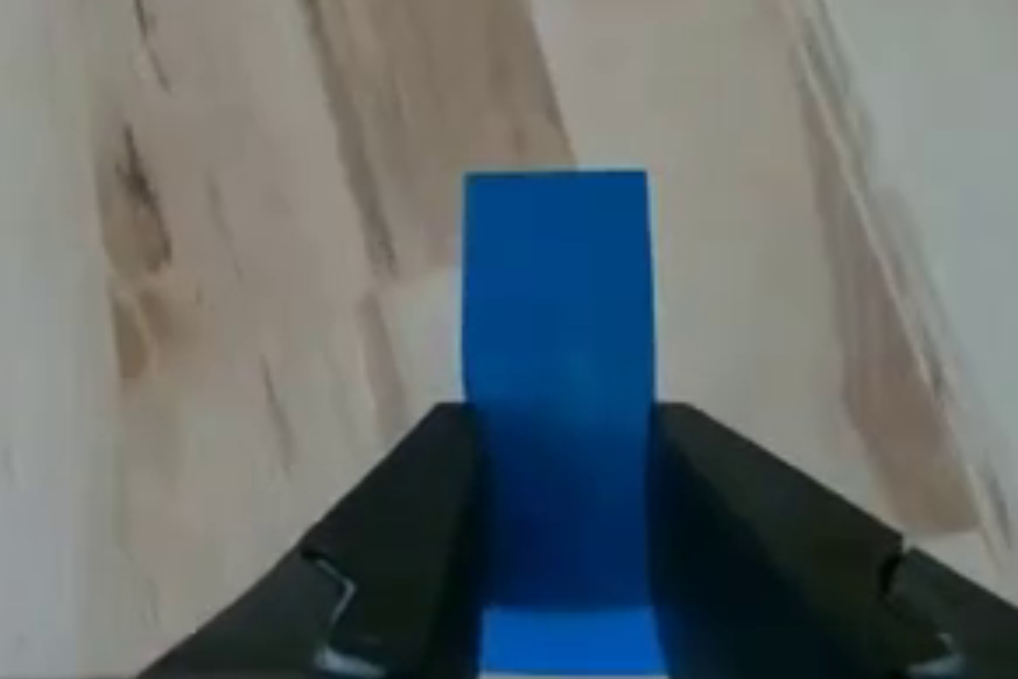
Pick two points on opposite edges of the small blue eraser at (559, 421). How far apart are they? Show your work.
Actual span ≈ 4.7 cm
Edge pixels: (553, 174), (567, 675)
Apparent span = sqrt((567 - 553)^2 + (675 - 174)^2) = 501 px
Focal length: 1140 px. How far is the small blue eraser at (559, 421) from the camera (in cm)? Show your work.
Distance from the camera = focal length * actual span / apparent span = 1140 * 4.7 / 501 = 10.7 cm
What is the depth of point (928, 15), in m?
0.20
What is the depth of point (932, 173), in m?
0.19
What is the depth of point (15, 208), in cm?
21.9
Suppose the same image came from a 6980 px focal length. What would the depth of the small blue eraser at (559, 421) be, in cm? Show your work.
Distance from the camera = focal length * actual span / apparent span = 6980 * 4.7 / 501 = 65.5 cm
